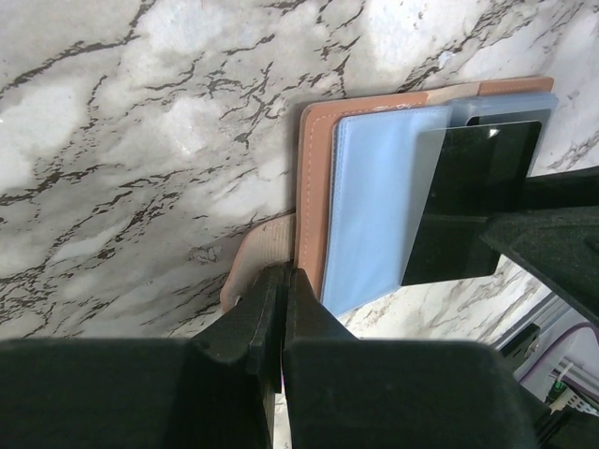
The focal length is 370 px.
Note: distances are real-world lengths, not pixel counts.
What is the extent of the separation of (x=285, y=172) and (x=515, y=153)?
10.9cm

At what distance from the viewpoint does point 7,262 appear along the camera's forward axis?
0.096 m

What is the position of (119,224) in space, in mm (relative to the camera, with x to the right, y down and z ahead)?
(-54, -1, 108)

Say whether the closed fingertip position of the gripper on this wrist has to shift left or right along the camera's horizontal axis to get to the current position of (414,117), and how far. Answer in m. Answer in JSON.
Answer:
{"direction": "right", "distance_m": 0.050}

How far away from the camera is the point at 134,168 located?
0.337 ft

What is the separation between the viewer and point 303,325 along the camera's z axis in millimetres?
86

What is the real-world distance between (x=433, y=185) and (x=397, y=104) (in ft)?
0.143

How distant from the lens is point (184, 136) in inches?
4.18

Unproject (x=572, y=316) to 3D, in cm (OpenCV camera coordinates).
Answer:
(39.5, 12.8, 53.1)

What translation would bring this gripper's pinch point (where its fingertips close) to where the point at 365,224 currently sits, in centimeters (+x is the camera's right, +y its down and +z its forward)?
(3.3, -2.1, 0.6)

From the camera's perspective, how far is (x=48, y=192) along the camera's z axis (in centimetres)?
9.3

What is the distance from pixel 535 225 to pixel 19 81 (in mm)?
169

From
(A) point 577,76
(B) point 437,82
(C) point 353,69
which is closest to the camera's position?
(C) point 353,69

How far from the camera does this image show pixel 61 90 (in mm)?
85

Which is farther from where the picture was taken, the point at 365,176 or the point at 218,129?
the point at 365,176

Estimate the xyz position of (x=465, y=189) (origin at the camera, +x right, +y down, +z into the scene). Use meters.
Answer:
(0.075, -0.018, 0.167)

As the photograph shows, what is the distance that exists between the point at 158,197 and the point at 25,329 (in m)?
0.054

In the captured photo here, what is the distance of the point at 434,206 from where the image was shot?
0.168 m

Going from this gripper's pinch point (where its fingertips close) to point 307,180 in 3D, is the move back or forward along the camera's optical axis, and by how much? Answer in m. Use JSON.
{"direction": "back", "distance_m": 0.018}

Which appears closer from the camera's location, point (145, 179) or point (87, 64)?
point (87, 64)

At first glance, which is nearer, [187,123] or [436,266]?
[187,123]

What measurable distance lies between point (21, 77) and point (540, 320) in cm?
53.1

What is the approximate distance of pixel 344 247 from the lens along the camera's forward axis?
155 mm

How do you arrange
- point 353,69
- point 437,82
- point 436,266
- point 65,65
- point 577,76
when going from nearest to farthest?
point 65,65 → point 353,69 → point 437,82 → point 436,266 → point 577,76

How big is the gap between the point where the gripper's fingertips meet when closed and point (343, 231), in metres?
0.030

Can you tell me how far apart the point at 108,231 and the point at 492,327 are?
366mm

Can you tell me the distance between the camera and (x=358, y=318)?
0.208 m
